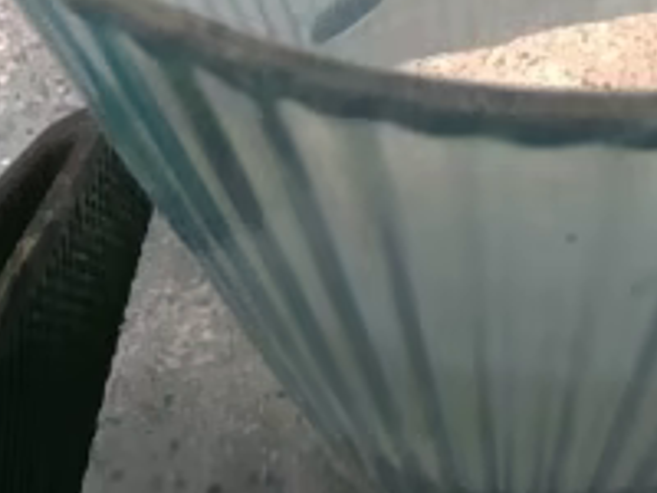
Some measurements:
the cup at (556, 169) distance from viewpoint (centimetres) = 4.4
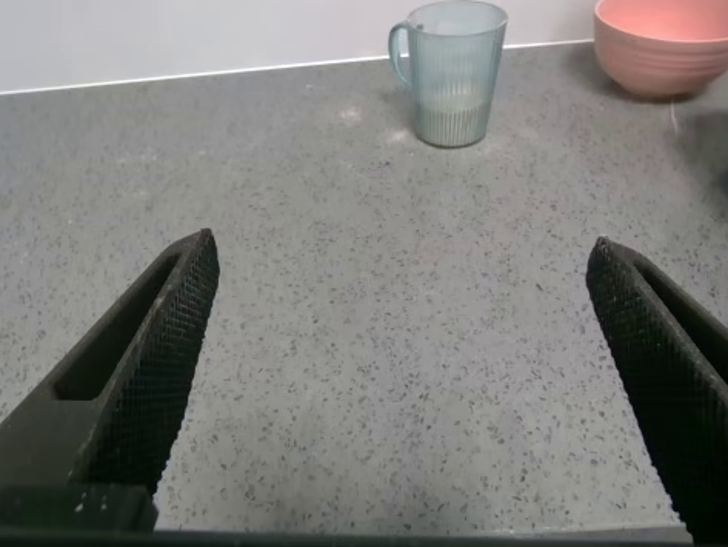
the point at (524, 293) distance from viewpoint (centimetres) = 34.4
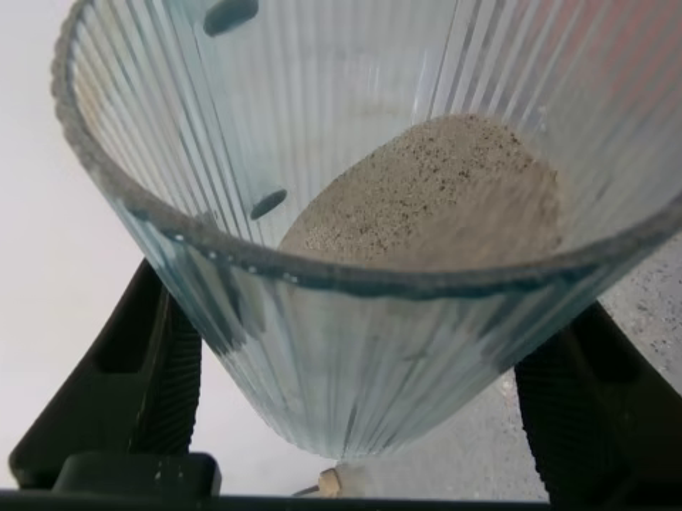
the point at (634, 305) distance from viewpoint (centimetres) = 22.6
